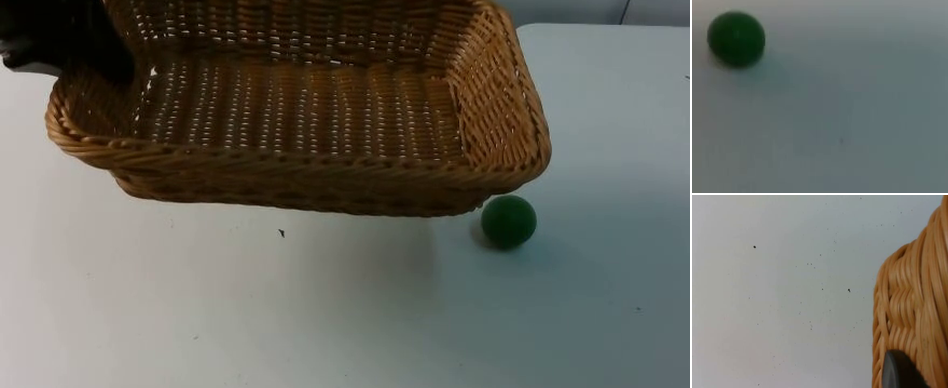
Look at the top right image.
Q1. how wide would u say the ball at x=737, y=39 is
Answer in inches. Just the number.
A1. 1.7

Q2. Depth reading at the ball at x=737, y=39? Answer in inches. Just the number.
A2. 17.5

